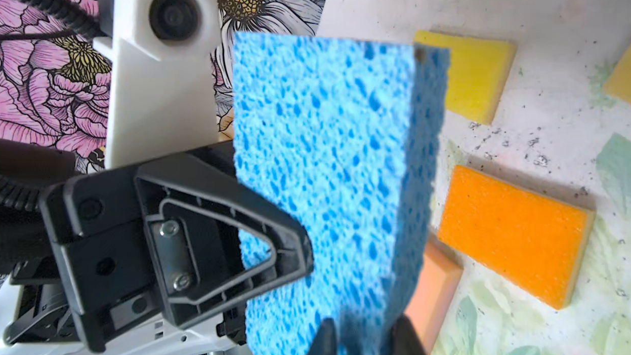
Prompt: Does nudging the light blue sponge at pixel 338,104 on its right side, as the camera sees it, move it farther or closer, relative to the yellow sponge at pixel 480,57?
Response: farther

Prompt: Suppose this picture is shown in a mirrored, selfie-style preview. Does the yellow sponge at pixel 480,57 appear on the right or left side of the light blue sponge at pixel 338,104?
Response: left

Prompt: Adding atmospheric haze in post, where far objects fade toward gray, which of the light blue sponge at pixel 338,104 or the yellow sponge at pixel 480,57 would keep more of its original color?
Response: the light blue sponge

